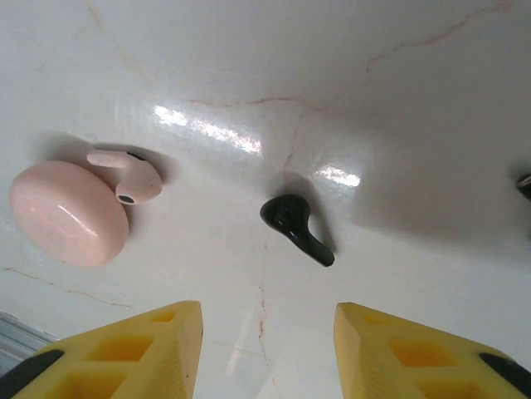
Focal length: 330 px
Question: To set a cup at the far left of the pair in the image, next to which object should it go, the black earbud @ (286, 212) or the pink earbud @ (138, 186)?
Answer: the pink earbud

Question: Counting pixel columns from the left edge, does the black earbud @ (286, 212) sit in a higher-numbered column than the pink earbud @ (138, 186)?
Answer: yes

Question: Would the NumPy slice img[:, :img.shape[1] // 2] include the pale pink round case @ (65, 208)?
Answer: yes

